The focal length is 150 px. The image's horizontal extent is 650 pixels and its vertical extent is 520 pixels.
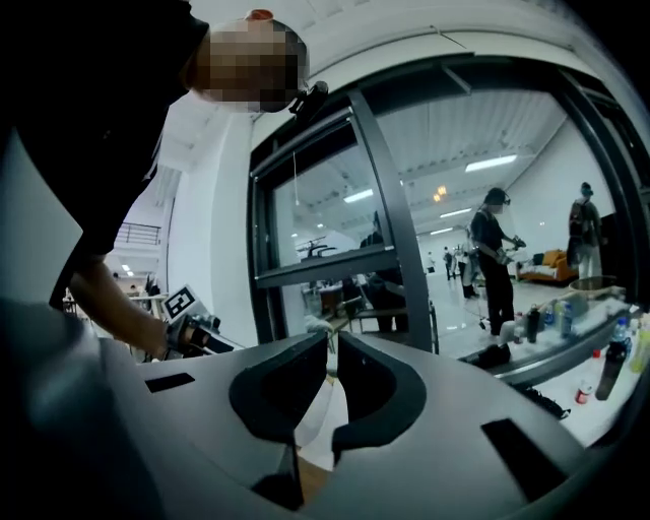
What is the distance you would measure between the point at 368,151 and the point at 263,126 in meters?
1.04

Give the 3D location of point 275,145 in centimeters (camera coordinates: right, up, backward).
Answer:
(-40.9, 87.0, -98.6)

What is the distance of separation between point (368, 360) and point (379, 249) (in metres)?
0.54

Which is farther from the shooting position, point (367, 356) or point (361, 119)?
point (361, 119)

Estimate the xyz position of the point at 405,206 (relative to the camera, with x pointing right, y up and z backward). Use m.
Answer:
(0.276, 0.190, -0.506)

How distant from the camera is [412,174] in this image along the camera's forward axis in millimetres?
2725

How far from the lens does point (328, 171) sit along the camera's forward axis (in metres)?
0.92

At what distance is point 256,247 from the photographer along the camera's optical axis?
0.98 metres

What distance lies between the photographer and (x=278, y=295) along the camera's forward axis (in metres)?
1.11

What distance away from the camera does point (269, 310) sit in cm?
101.5

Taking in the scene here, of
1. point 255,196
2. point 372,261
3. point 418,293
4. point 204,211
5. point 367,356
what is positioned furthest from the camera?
point 255,196

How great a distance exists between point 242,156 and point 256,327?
1.31m

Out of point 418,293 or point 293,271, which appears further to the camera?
point 293,271

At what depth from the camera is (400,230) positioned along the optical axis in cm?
51.4

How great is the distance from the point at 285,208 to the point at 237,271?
572 mm

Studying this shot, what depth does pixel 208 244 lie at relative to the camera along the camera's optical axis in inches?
30.29

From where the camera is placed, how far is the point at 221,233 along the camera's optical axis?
0.84m

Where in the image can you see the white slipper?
[319, 412]
